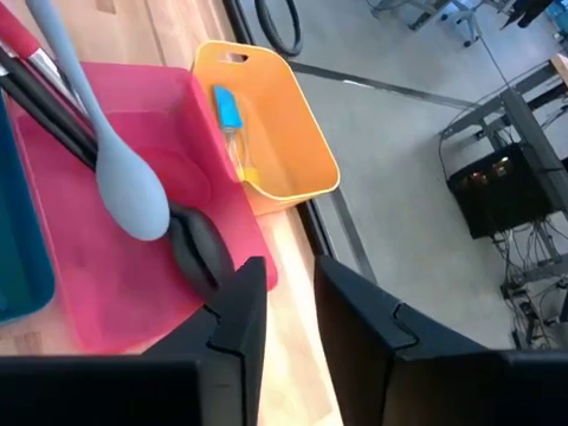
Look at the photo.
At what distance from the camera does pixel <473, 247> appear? The depth is 103.5in.
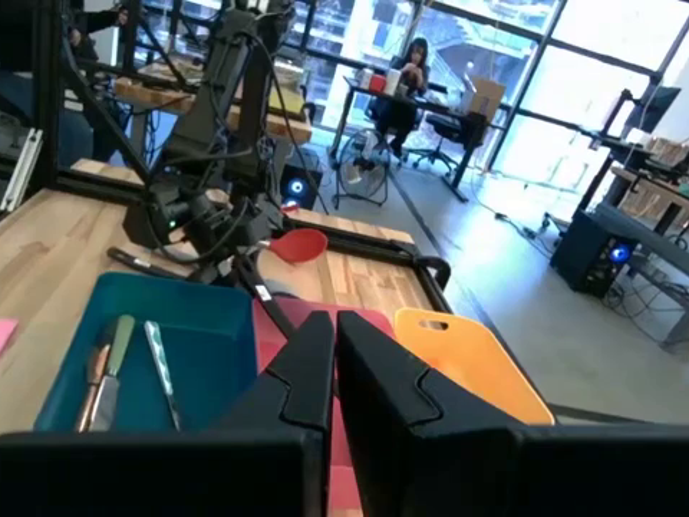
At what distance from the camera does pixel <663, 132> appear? The depth is 159.2in.
